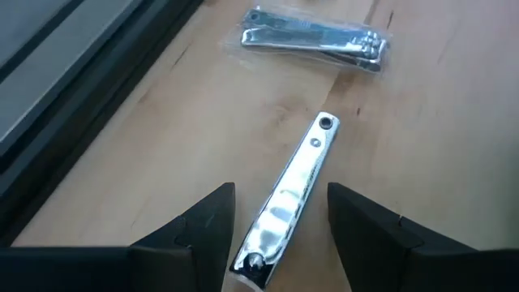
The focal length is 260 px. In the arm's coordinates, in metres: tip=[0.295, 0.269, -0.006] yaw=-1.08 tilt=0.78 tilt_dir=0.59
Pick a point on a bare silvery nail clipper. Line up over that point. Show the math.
Bare silvery nail clipper: at (293, 188)
Spot straight below the gripper: (285, 194)
Error right in the image ≈ 0.004 m
Error up in the image ≈ 0.003 m
Image right, in the arm's axes = (cos(yaw), sin(yaw)) = (cos(-1.08), sin(-1.08)) = (0.471, -0.882)
Image up, in the arm's axes = (-sin(yaw), cos(yaw)) = (0.882, 0.471)
Move = error right * image right + error up * image up = 0.004 * (0.471, -0.882) + 0.003 * (0.882, 0.471) = (0.005, -0.002) m
New position = tip + move = (0.295, 0.269) + (0.005, -0.002) = (0.300, 0.267) m
Distance to move = sqrt(0.005^2 + (-0.002)^2) = 0.005 m
Lined up before the move (within 0.02 m)? 0.005 < 0.02, so yes
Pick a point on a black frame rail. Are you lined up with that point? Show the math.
Black frame rail: at (90, 74)
Spot straight below the gripper: (285, 194)
Error right in the image ≈ -0.088 m
Error up in the image ≈ 0.055 m
Image right, in the arm's axes = (cos(yaw), sin(yaw)) = (cos(-1.08), sin(-1.08)) = (0.471, -0.882)
Image up, in the arm's axes = (-sin(yaw), cos(yaw)) = (0.882, 0.471)
Move = error right * image right + error up * image up = -0.088 * (0.471, -0.882) + 0.055 * (0.882, 0.471) = (0.007, 0.104) m
New position = tip + move = (0.295, 0.269) + (0.007, 0.104) = (0.302, 0.373) m
Distance to move = sqrt(0.007^2 + 0.104^2) = 0.104 m
Lined up (within 0.02 m)? 0.104 >= 0.02, so no
